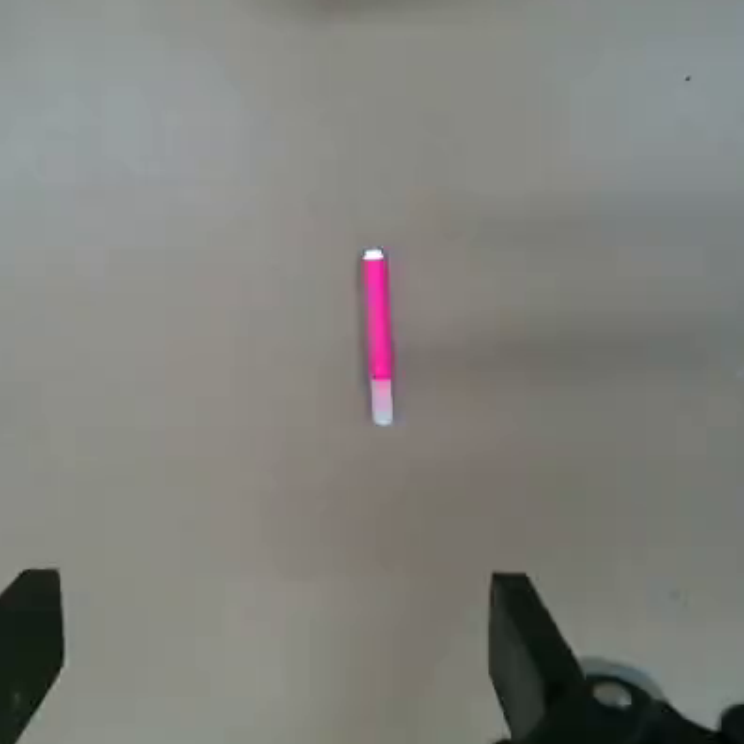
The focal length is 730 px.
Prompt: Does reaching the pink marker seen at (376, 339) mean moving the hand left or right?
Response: Right.

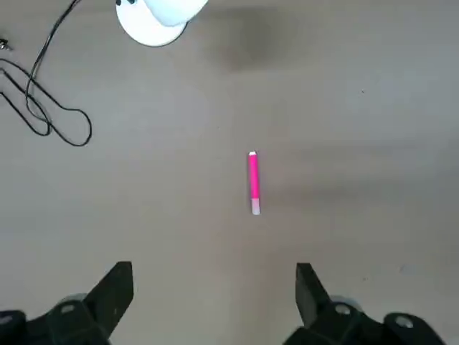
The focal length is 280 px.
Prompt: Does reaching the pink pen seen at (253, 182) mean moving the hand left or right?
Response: Right.

